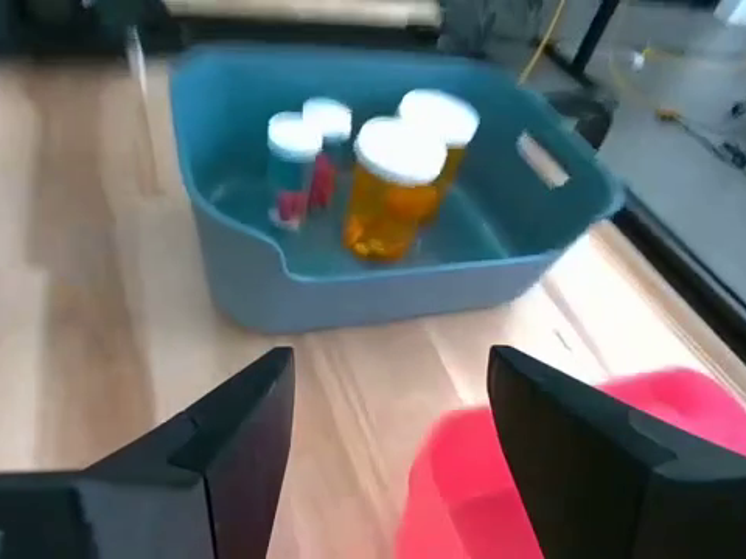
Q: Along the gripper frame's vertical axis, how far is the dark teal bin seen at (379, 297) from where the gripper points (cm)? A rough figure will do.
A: Down by 3 cm.
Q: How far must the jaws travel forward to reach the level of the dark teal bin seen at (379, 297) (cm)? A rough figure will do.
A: Roughly 12 cm.
